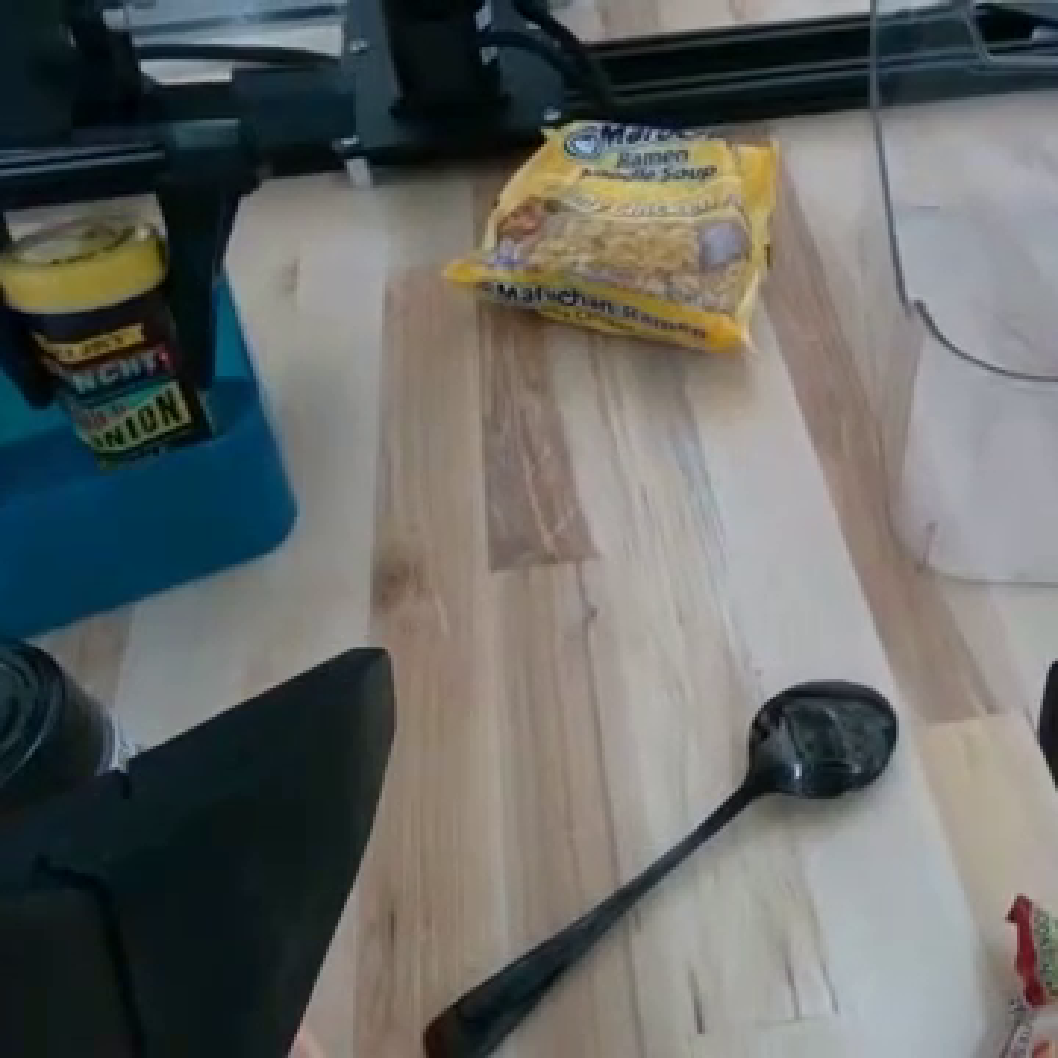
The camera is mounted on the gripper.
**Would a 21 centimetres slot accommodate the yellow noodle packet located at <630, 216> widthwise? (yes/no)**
Yes

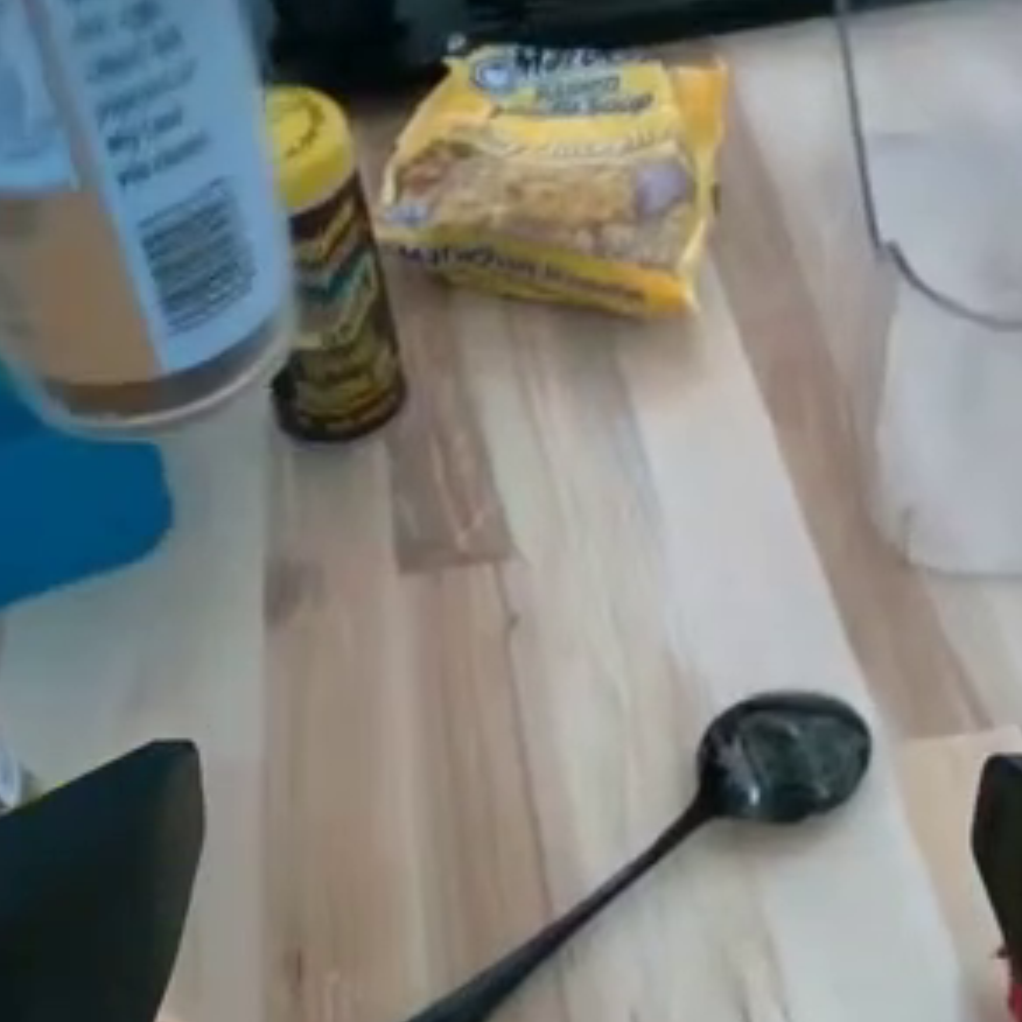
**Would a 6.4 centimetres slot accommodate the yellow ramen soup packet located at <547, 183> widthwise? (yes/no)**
No

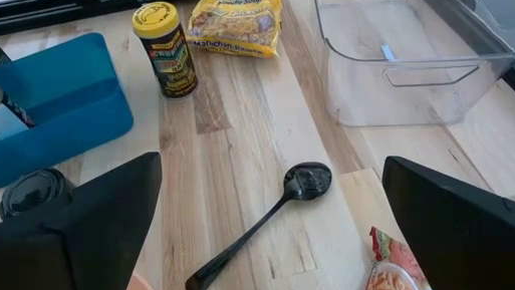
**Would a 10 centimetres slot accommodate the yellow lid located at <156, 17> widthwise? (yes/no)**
Yes

